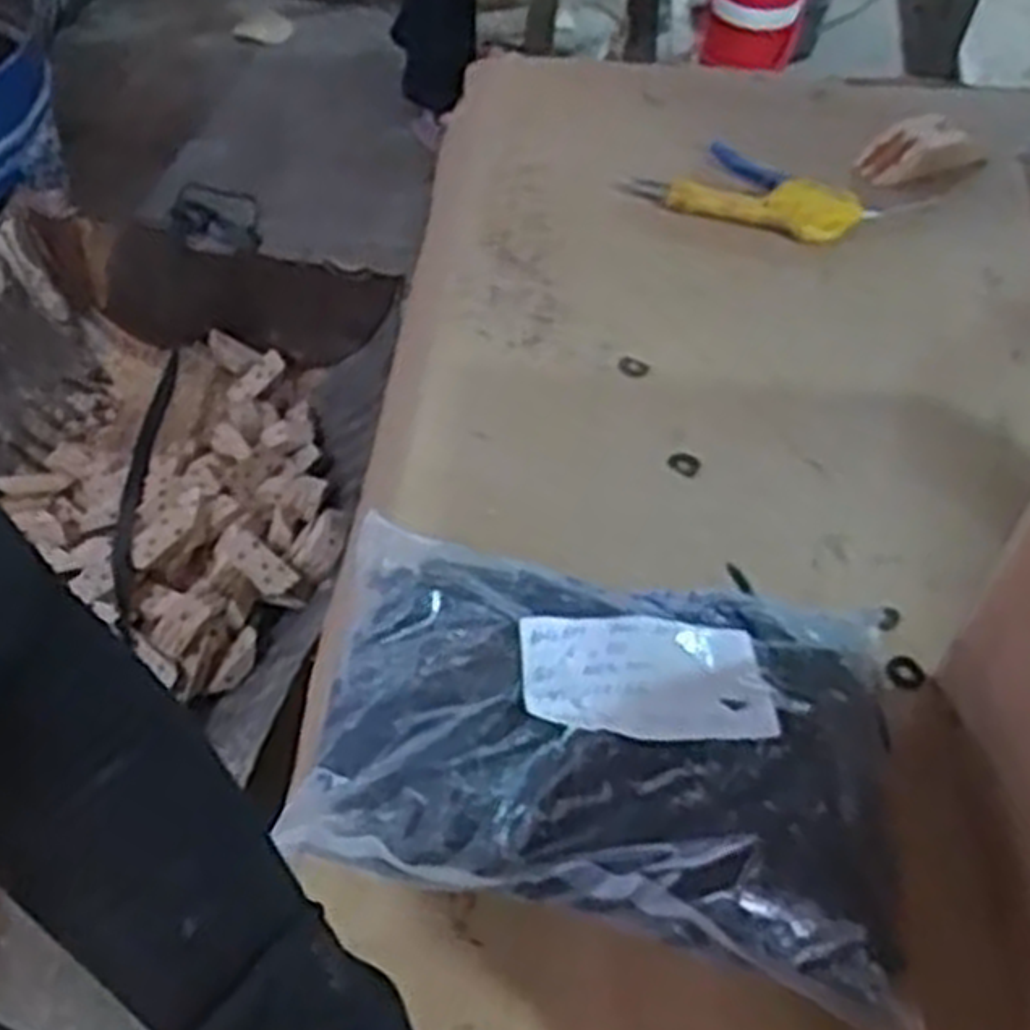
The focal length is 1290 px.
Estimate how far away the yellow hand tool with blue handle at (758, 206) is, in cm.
92.9
